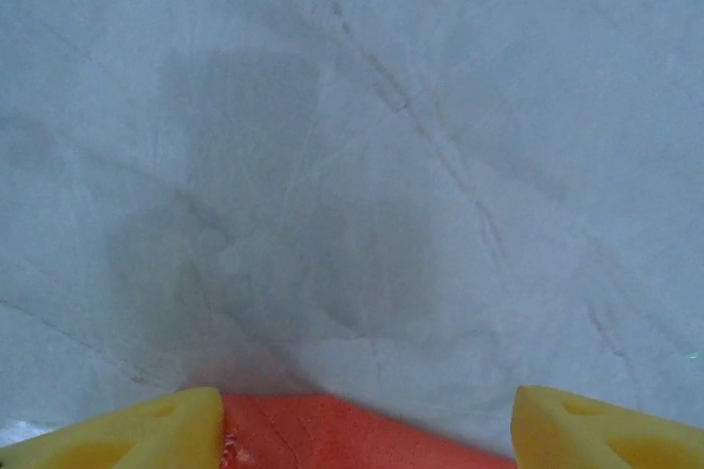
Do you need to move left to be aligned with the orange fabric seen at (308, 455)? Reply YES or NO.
YES
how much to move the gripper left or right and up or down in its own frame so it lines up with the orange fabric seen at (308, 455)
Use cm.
left: 1.4 / down: 2.1
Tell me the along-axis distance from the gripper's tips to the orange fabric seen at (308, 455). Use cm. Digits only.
0.7
